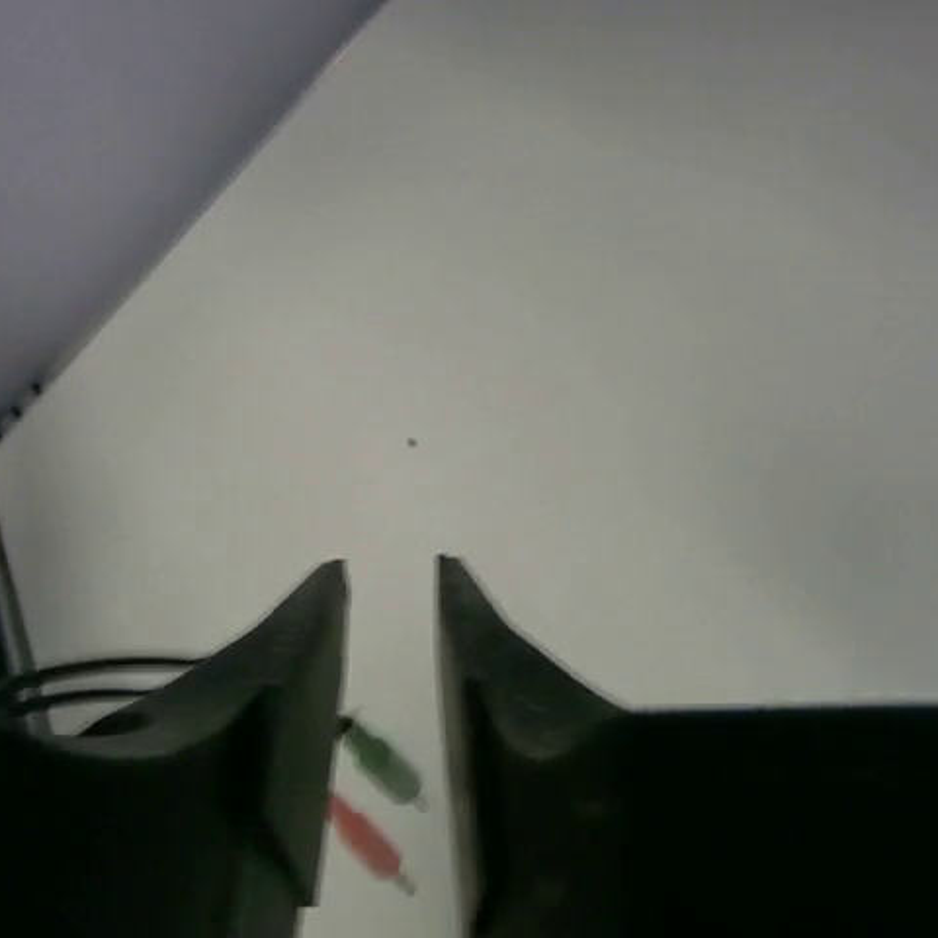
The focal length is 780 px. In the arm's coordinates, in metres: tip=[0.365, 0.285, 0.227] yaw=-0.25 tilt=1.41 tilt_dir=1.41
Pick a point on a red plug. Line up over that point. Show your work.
Red plug: pixel (362, 835)
Spot straight below the gripper: (654, 742)
Offset right in the picture ≈ -0.139 m
Offset up in the picture ≈ -0.026 m
Picture right, in the arm's axes = (cos(yaw), sin(yaw)) = (cos(-0.25), sin(-0.25)) = (0.969, -0.247)
Picture up, in the arm's axes = (-sin(yaw), cos(yaw)) = (0.247, 0.969)
Move = offset right * picture right + offset up * picture up = -0.139 * (0.969, -0.247) + (-0.026) * (0.247, 0.969) = (-0.141, 0.009) m
Target = tip + move = (0.365, 0.285) + (-0.141, 0.009) = (0.224, 0.294) m
Length of the move = sqrt((-0.141)^2 + 0.009^2) = 0.141 m
Lined up to begin with (within 0.02 m)? 0.141 >= 0.02, so no
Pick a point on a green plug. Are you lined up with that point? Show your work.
Green plug: pixel (385, 768)
Spot straight below the gripper: (654, 742)
Offset right in the picture ≈ -0.126 m
Offset up in the picture ≈ 0.001 m
Picture right, in the arm's axes = (cos(yaw), sin(yaw)) = (cos(-0.25), sin(-0.25)) = (0.969, -0.247)
Picture up, in the arm's axes = (-sin(yaw), cos(yaw)) = (0.247, 0.969)
Move = offset right * picture right + offset up * picture up = -0.126 * (0.969, -0.247) + 0.001 * (0.247, 0.969) = (-0.122, 0.032) m
Target = tip + move = (0.365, 0.285) + (-0.122, 0.032) = (0.243, 0.317) m
Length of the move = sqrt((-0.122)^2 + 0.032^2) = 0.126 m
Lined up (within 0.02 m)? 0.126 >= 0.02, so no
